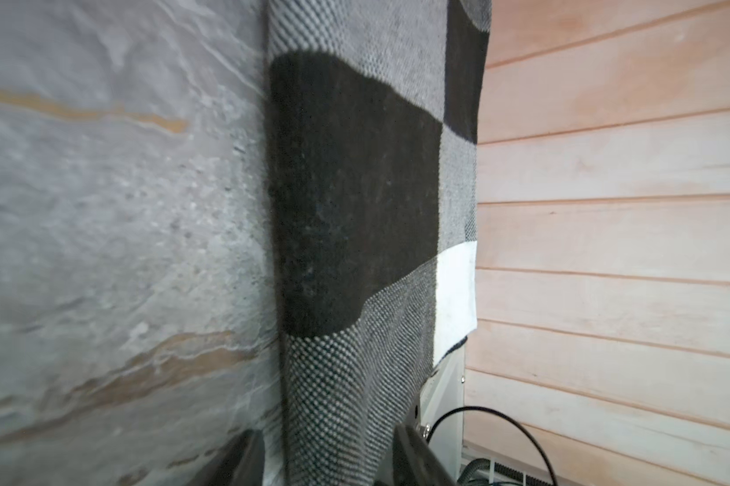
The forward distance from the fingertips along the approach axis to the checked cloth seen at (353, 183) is 0.028 m.
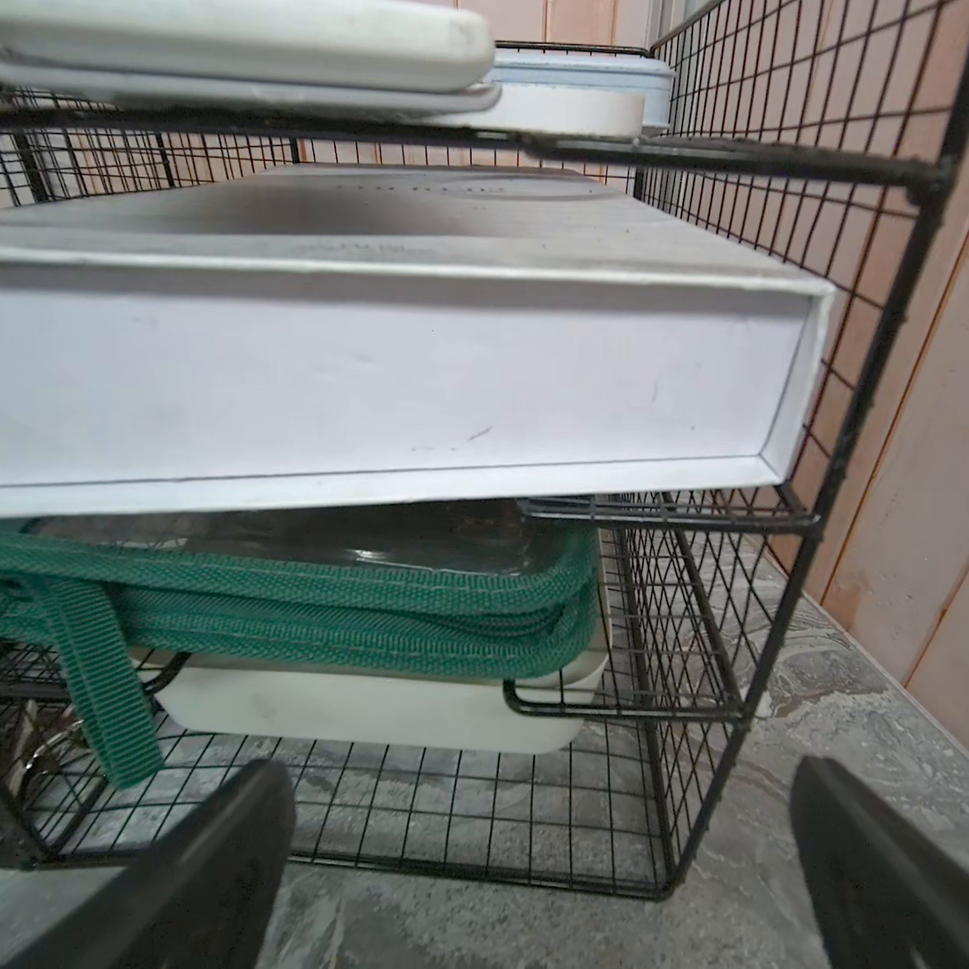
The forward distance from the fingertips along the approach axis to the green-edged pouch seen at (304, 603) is 0.054 m.
